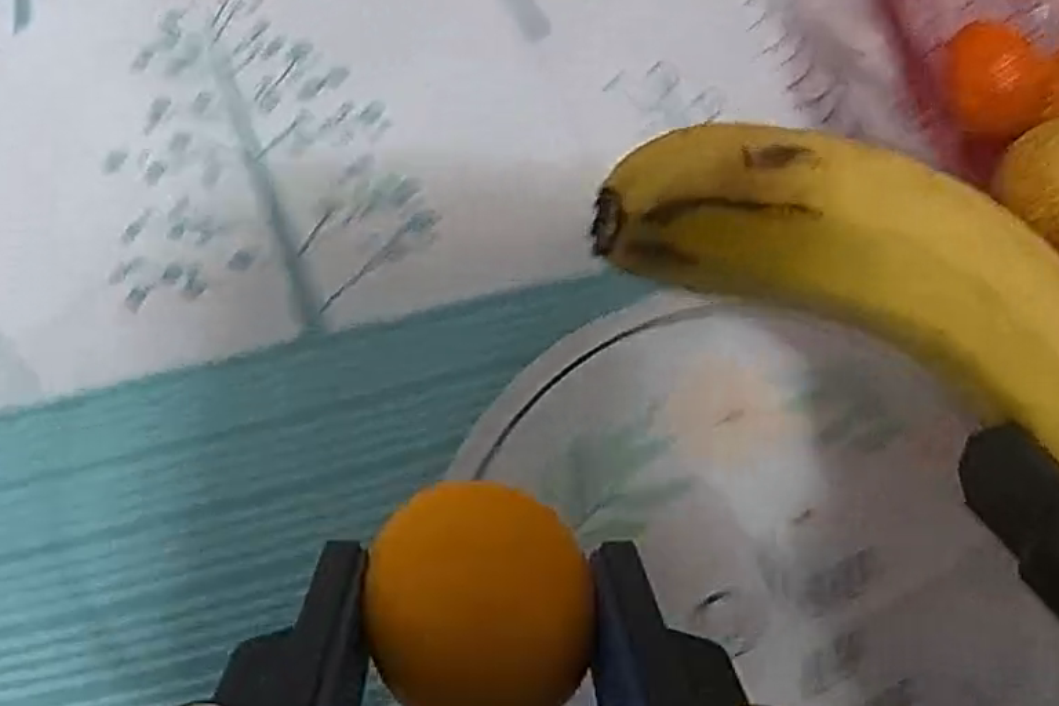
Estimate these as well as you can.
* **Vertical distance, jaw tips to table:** 0.054 meters
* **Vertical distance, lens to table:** 0.185 meters
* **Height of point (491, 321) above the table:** 0.000 meters
